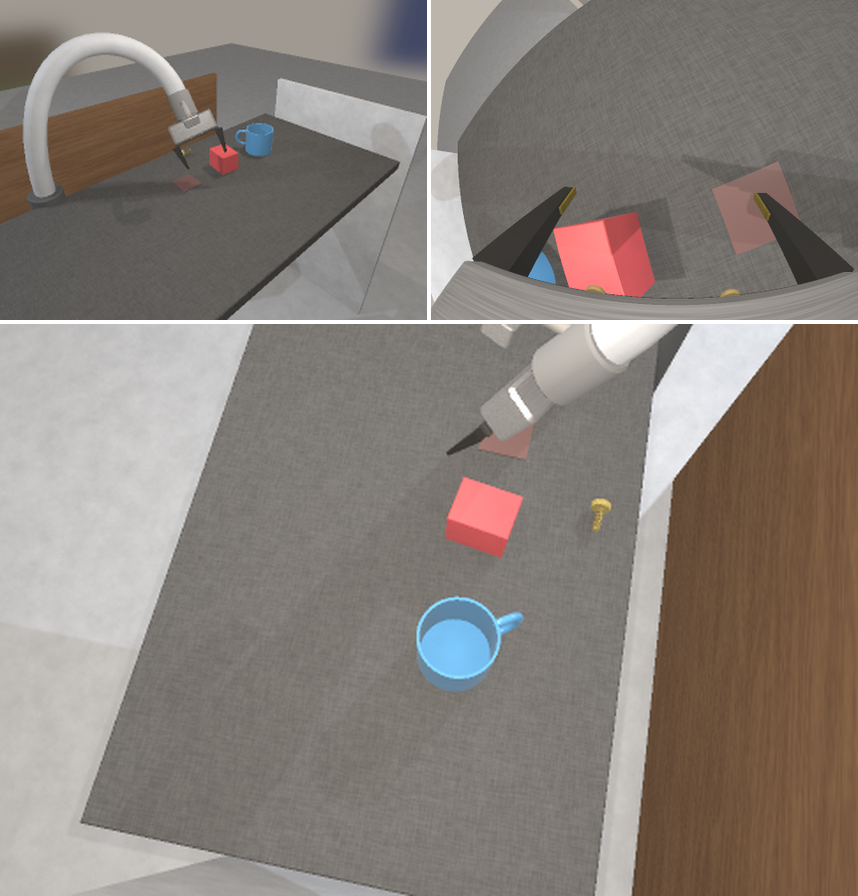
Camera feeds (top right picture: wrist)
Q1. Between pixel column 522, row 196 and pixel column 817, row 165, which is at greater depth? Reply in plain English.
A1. When pixel column 522, row 196 and pixel column 817, row 165 are compared by camera distance, the farther is pixel column 522, row 196.

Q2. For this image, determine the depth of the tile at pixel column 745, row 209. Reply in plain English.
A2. In this image, the depth of the tile at pixel column 745, row 209 is roughly 16.4cm.

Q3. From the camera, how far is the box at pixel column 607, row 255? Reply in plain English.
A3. The box at pixel column 607, row 255 sits 14.9cm from the camera.

